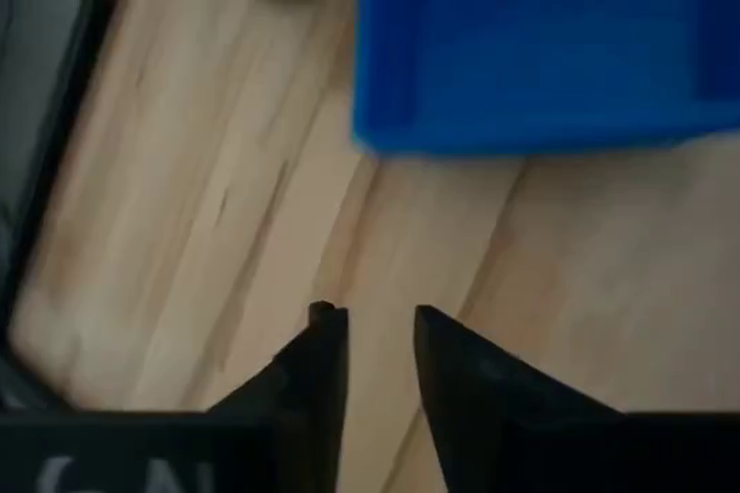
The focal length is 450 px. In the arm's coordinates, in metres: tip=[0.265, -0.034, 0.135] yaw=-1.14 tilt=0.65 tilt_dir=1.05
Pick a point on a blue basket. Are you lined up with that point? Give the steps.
Blue basket: at (548, 69)
Going straight down, the gripper lands at: (476, 326)
Error right in the picture ≈ 0.047 m
Error up in the picture ≈ 0.134 m
Picture right, in the arm's axes = (cos(yaw), sin(yaw)) = (cos(-1.14), sin(-1.14)) = (0.418, -0.909)
Picture up, in the arm's axes = (-sin(yaw), cos(yaw)) = (0.909, 0.418)
Move = error right × picture right + error up × picture up = 0.047 × (0.418, -0.909) + 0.134 × (0.909, 0.418) = (0.141, 0.013) m
New position = tip + move = (0.265, -0.034) + (0.141, 0.013) = (0.406, -0.021) m
Distance to move = √(0.141² + 0.013²) = 0.142 m
Lined up (within 0.02 m)? 0.142 ≥ 0.02, so no
